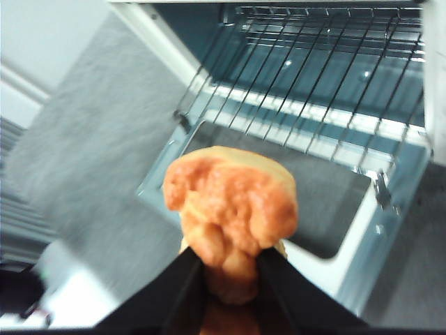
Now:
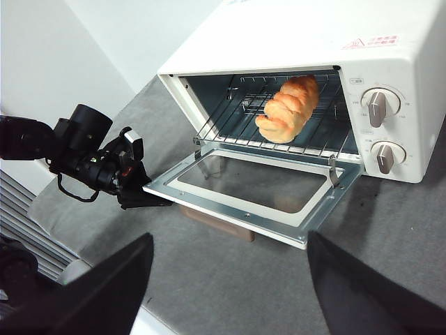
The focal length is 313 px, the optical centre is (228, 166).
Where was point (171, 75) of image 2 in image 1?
[127, 3]
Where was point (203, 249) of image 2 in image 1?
hidden
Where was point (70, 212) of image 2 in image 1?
[45, 176]
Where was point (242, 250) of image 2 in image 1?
hidden
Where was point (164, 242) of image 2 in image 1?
[149, 230]
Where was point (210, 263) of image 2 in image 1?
hidden
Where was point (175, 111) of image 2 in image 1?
hidden
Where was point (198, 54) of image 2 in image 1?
out of view
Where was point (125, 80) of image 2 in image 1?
out of view
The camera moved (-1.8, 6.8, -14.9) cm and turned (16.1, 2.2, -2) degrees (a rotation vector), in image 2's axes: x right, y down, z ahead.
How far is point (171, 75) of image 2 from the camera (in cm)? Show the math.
Match in image 1: (127, 3)
Lens distortion: small
Corrected for the turn = (127, 3) rotated by (-16.1, -2.2, 2) degrees = (128, 98)
Parallax in x = 128 − 171 = -43 px
Pixels from centre = 128 − 228 = -100 px
Depth = (focal length × move right − pixels from centre × move ahead) ÷ parallax = (313 × (-1.8) − (-100) × (-14.9)) ÷ (-43) = (-563.4 − 1490) ÷ (-43) = -2053.4 ÷ (-43) = 47.8 cm
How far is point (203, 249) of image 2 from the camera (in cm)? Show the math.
Match in image 1: hidden, so can't triangulate
Depth by eye ≈ 48.5 cm
